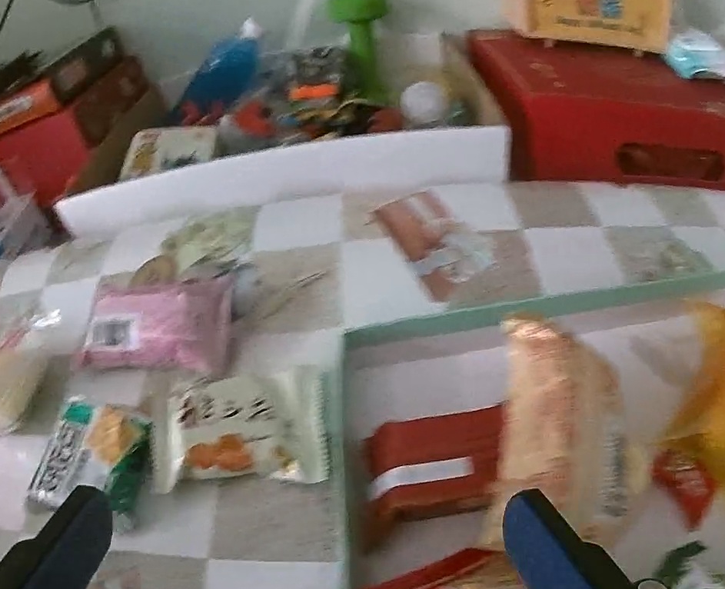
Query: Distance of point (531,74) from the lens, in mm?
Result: 423 mm
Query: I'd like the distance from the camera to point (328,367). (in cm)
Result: 26 cm
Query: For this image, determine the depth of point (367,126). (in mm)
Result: 495 mm
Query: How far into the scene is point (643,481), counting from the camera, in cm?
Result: 15 cm
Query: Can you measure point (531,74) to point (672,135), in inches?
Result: 6 in
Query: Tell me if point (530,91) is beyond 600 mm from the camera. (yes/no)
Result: No
